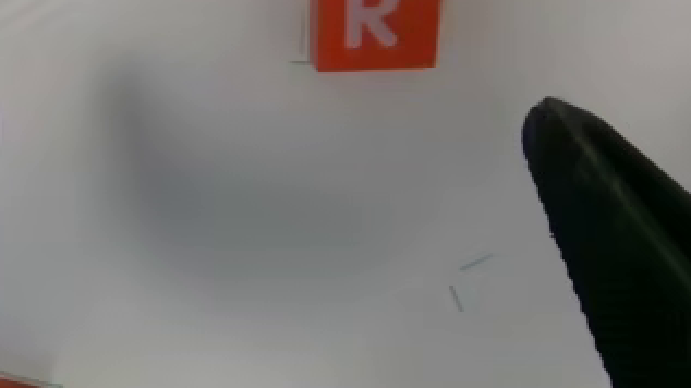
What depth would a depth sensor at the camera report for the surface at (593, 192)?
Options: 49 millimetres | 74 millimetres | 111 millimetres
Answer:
111 millimetres
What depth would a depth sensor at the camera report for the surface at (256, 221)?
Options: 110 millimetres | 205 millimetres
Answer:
205 millimetres
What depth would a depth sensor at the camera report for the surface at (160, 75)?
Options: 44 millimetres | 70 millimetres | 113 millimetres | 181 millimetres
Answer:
181 millimetres
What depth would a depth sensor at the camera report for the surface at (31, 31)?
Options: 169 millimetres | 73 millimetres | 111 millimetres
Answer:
169 millimetres
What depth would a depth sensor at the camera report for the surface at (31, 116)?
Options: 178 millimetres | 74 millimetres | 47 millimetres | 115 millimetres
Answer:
178 millimetres
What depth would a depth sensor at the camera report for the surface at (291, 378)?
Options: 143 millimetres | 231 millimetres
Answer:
231 millimetres
